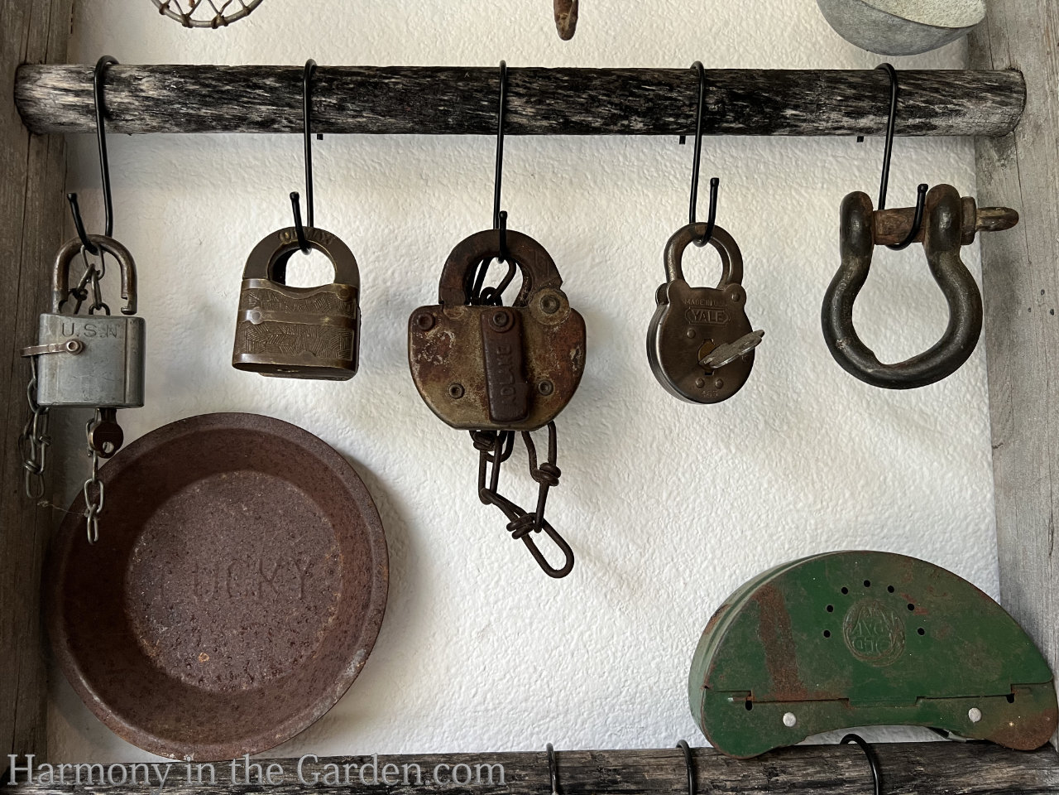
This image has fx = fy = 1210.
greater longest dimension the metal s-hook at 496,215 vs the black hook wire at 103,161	the metal s-hook
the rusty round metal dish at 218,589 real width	0.178 meters
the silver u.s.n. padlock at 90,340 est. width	0.055 meters
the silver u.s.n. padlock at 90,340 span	0.079 meters
